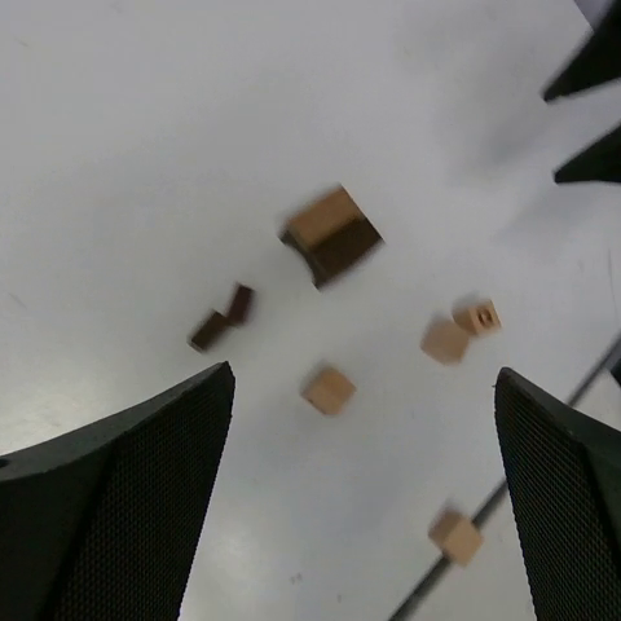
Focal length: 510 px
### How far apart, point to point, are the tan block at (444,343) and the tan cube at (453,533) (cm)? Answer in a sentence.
distance from the tan block at (444,343) to the tan cube at (453,533) is roughly 16cm

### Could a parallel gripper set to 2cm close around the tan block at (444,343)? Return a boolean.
false

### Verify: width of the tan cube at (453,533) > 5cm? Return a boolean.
false

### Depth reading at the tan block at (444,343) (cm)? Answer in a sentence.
Relative to the camera, the tan block at (444,343) sits at a depth of 45cm.

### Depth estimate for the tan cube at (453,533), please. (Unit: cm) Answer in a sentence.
Judging by eye, the tan cube at (453,533) is 42cm from the camera.

